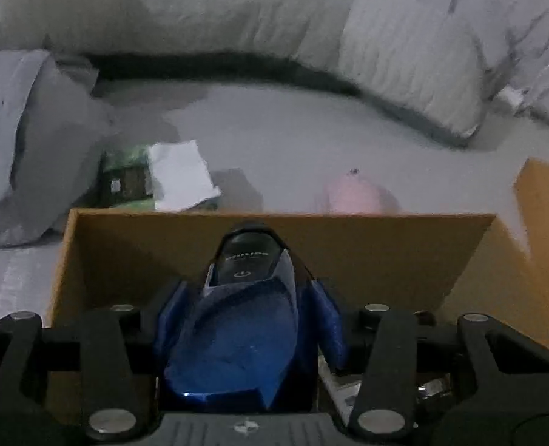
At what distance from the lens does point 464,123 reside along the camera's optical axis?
561mm

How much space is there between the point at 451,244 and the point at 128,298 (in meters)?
0.219

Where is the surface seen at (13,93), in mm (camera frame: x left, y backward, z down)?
(209, -310, -101)

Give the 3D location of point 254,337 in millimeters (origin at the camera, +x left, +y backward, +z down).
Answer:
(5, -107, 28)

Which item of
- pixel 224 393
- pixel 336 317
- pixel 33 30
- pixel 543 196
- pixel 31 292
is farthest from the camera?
pixel 543 196

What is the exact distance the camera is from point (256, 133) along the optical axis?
54.4 cm

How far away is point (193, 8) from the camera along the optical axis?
528 mm

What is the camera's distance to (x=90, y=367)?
0.076 m

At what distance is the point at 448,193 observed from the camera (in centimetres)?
50.8

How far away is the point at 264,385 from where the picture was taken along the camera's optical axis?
9.3cm

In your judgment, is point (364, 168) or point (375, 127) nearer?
point (364, 168)

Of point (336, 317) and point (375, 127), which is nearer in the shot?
point (336, 317)

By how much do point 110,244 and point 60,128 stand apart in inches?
6.27

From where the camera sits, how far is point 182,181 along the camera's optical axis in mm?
373

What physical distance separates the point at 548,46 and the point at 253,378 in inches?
41.53

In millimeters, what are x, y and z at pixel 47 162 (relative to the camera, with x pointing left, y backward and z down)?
(182, -330, -46)

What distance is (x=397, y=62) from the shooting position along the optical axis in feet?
1.869

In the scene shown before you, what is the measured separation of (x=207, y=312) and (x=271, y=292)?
18mm

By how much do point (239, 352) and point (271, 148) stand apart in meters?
0.437

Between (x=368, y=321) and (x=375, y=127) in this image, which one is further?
(x=375, y=127)

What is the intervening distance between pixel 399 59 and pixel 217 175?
0.992 ft

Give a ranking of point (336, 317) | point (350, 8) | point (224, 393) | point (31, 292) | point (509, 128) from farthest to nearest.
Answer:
1. point (509, 128)
2. point (350, 8)
3. point (31, 292)
4. point (336, 317)
5. point (224, 393)

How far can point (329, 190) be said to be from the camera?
457 millimetres
